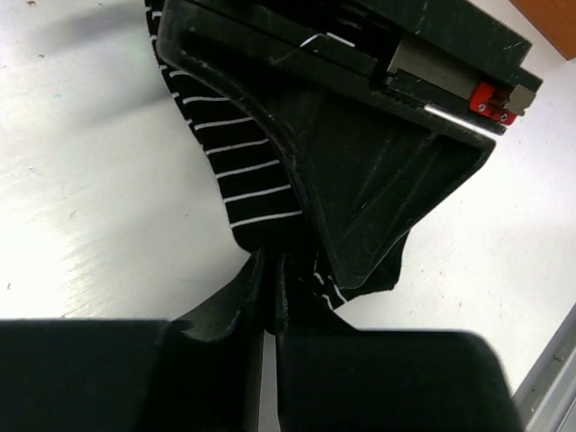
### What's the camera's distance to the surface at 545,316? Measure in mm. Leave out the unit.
223

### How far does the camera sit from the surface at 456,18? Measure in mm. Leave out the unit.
77

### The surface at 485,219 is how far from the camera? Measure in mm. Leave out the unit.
219

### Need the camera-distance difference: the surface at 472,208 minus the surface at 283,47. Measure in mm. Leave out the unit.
143

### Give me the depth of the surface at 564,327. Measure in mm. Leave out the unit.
228

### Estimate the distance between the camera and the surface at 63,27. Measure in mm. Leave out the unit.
142

